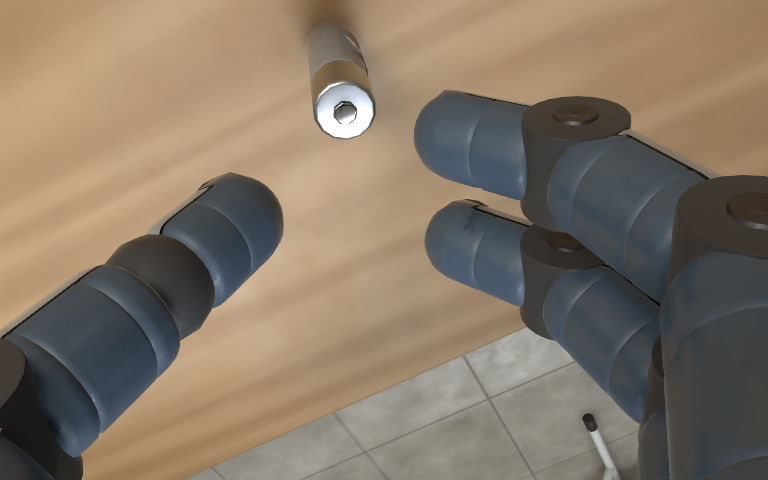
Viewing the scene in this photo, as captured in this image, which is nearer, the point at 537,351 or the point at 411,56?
the point at 411,56

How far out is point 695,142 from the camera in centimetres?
21.9

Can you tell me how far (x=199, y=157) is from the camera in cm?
20.0

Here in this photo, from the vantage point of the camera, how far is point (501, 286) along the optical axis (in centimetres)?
11.8

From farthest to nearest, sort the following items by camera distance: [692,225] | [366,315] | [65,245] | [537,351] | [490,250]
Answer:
[537,351] → [366,315] → [65,245] → [490,250] → [692,225]

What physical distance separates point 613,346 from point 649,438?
16mm

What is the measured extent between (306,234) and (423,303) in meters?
0.052

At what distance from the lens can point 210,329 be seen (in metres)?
0.236

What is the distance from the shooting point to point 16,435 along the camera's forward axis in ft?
0.256

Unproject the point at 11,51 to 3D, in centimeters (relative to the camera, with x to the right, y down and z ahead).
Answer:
(-9.9, -5.0, 17.7)

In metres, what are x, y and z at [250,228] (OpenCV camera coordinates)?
(-0.023, -0.002, 0.114)

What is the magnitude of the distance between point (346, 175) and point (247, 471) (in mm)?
1563

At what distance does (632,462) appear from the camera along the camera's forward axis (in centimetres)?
179.7

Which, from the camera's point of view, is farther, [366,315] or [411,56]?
[366,315]

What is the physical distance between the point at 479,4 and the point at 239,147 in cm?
8.1

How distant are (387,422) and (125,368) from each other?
61.30 inches

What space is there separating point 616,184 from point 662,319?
21 millimetres

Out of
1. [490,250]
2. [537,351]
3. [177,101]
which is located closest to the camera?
[490,250]

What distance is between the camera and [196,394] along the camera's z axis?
0.252 m

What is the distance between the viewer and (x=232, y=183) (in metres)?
0.118

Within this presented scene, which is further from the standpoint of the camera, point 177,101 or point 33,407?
point 177,101

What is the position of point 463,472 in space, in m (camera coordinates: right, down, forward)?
(0.207, 0.606, 1.729)

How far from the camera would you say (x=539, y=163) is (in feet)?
0.326
